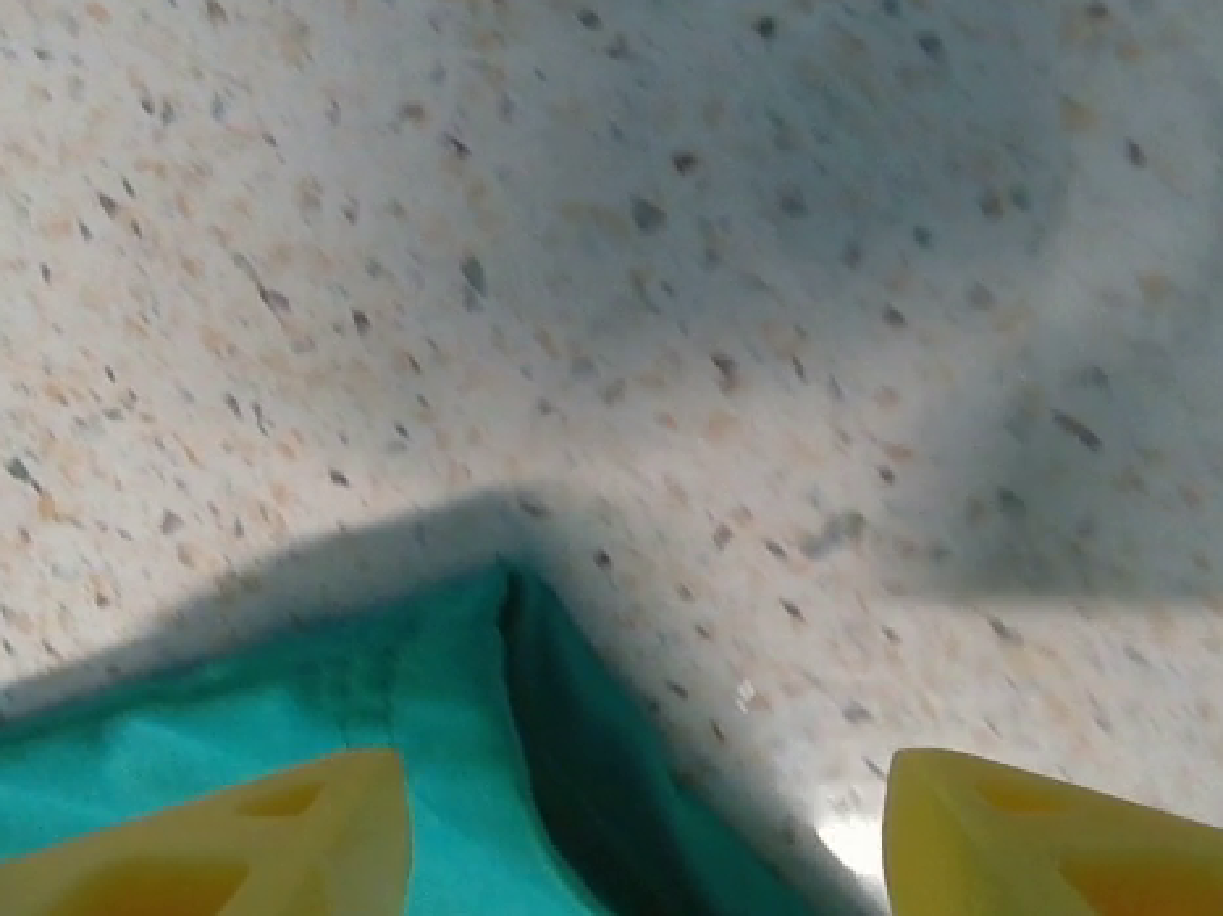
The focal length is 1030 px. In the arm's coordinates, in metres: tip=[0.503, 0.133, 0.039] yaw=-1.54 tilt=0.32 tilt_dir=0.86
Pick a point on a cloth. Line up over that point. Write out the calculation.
Cloth: at (552, 814)
Going straight down, the gripper lands at: (694, 668)
Offset right in the image ≈ -0.017 m
Offset up in the image ≈ -0.018 m
Image right, in the arm's axes = (cos(yaw), sin(yaw)) = (cos(-1.54), sin(-1.54)) = (0.031, -1.000)
Image up, in the arm's axes = (-sin(yaw), cos(yaw)) = (1.000, 0.031)
Move = offset right × image right + offset up × image up = -0.017 × (0.031, -1.000) + (-0.018) × (1.000, 0.031) = (-0.019, 0.016) m
Goal = tip + move = (0.503, 0.133) + (-0.019, 0.016) = (0.484, 0.149) m
Distance to move = √((-0.019)² + 0.016²) = 0.025 m
Lined up already (within 0.02 m)? 0.025 ≥ 0.02, so no
